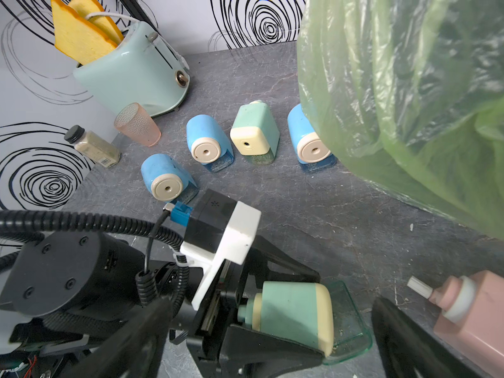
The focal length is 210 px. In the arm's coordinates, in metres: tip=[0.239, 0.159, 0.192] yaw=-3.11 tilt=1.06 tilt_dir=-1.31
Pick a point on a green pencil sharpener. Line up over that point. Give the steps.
Green pencil sharpener: at (289, 310)
Where the gripper would land: (314, 317)
Error right in the image ≈ -0.020 m
Error up in the image ≈ 0.004 m
Image right, in the arm's axes = (cos(yaw), sin(yaw)) = (cos(-3.11), sin(-3.11)) = (-1.000, -0.032)
Image up, in the arm's axes = (-sin(yaw), cos(yaw)) = (0.032, -1.000)
Move = error right * image right + error up * image up = -0.020 * (-1.000, -0.032) + 0.004 * (0.032, -1.000) = (0.020, -0.003) m
New position = tip + move = (0.239, 0.159) + (0.020, -0.003) = (0.259, 0.156) m
Length of the move = sqrt(0.020^2 + (-0.003)^2) = 0.02022 m
Lined up before the move (within 0.02 m)? 0.02022 >= 0.02, so no
